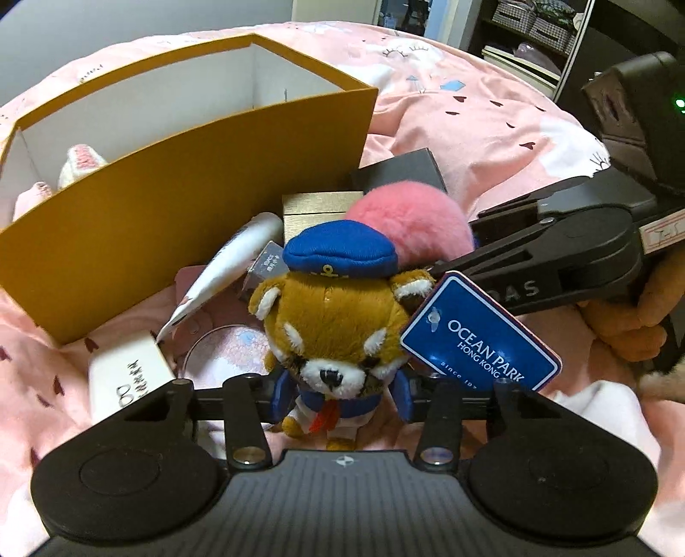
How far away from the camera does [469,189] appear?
0.256 metres

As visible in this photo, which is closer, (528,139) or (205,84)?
(528,139)

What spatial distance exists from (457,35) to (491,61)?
0.968 ft

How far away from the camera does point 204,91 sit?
1.012 ft

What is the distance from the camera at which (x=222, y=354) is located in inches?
7.76

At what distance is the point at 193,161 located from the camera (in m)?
0.163

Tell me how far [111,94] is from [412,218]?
0.339 meters

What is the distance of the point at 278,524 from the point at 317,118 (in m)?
0.223

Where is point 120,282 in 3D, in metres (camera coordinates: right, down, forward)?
(-0.156, -0.002, 0.184)

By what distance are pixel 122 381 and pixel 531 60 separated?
2.359 m

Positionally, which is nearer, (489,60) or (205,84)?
(205,84)

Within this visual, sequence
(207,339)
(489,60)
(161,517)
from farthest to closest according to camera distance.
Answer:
(489,60)
(207,339)
(161,517)

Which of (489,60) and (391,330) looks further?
(489,60)

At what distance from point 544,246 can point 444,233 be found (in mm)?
63

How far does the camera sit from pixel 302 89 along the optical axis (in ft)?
0.919

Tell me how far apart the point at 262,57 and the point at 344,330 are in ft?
1.184

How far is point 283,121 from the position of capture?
18.4 cm

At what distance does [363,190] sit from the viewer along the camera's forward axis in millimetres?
258

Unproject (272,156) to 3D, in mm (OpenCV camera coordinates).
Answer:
(-49, -88, 202)

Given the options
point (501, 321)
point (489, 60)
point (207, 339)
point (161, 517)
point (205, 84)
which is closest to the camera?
point (161, 517)

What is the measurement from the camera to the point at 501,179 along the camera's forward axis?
0.800 feet

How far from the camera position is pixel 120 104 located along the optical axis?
0.801 ft

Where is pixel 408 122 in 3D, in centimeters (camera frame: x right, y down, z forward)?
(7.1, -18.0, 31.4)
